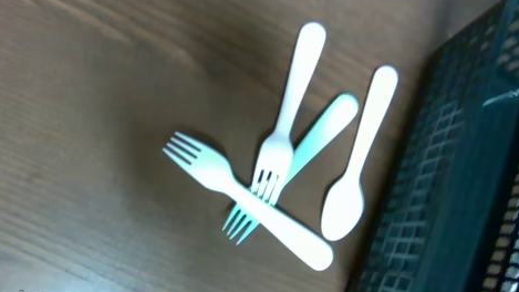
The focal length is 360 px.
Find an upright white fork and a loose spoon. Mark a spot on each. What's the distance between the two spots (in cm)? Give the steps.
Upright white fork: pixel (289, 100), depth ≈ 29.6 cm
Loose spoon: pixel (356, 155), depth ≈ 30.4 cm
Difference across the image ≈ 7.4 cm
Depth difference = 30.4 - 29.6 = 0.8 cm
Distance = √(difference across the image² + depth difference²) = √(7.4² + 0.8²) = 7.4 cm
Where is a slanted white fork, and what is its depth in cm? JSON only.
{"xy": [239, 199], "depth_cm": 28.0}
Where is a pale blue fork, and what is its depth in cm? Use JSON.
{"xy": [323, 128], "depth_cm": 29.8}
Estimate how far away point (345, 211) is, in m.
0.294
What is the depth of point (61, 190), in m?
0.261
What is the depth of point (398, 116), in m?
0.316
